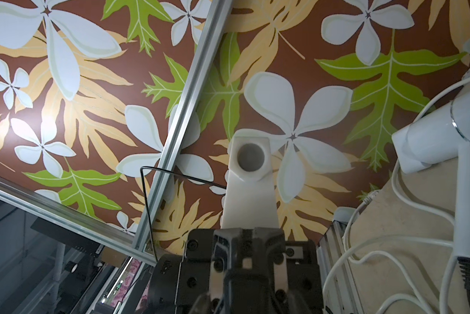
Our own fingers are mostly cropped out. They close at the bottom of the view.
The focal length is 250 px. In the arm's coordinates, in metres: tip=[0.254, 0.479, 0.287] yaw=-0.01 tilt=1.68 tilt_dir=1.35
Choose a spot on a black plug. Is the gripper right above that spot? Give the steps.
Black plug: at (246, 313)
Where the gripper would land: (246, 308)
Error right in the image: about -0.002 m
Error up in the image: about -0.001 m
Image right, in the arm's axes = (cos(yaw), sin(yaw)) = (cos(-0.01), sin(-0.01)) = (1.000, -0.010)
Image up, in the arm's axes = (-sin(yaw), cos(yaw)) = (0.010, 1.000)
Move = error right * image right + error up * image up = -0.002 * (1.000, -0.010) + (-0.001) * (0.010, 1.000) = (-0.002, -0.001) m
New position = tip + move = (0.254, 0.479) + (-0.002, -0.001) = (0.252, 0.478) m
Length of the move = sqrt((-0.002)^2 + (-0.001)^2) = 0.002 m
Lined up (within 0.02 m)? 0.002 < 0.02, so yes
